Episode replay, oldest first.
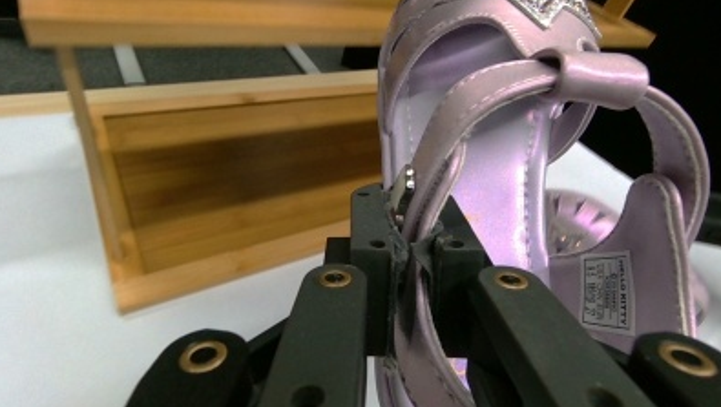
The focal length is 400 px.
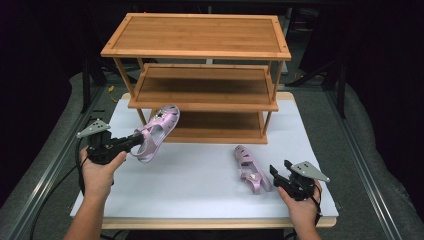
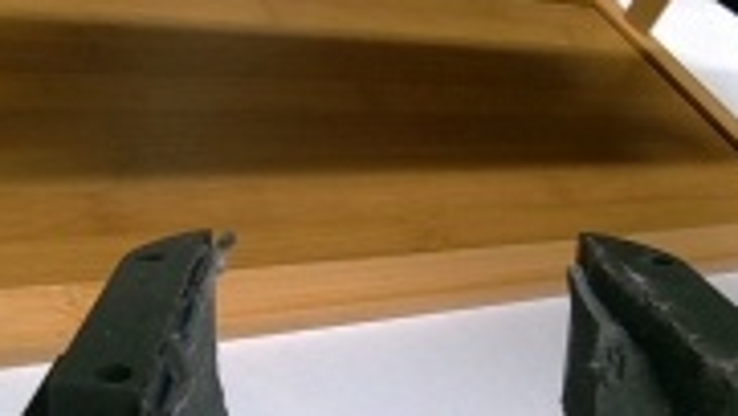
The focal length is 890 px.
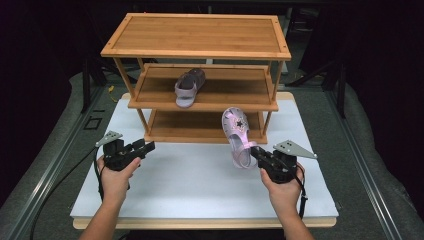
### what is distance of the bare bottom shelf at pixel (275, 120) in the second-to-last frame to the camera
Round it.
14 inches

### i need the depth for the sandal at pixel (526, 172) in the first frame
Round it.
6 inches

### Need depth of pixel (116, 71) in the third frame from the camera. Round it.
13 inches

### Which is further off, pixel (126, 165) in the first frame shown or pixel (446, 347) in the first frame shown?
pixel (126, 165) in the first frame shown

